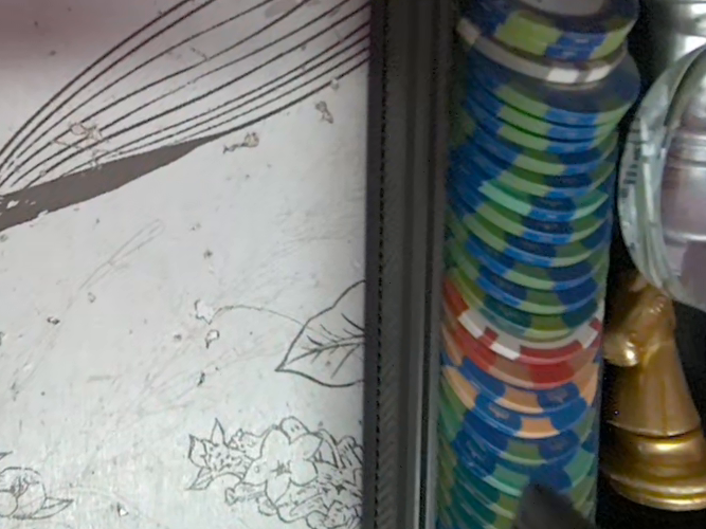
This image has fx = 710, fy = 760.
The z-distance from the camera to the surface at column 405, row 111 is 7 inches.
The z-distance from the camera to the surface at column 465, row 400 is 7 inches.
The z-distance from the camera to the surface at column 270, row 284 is 7 inches.
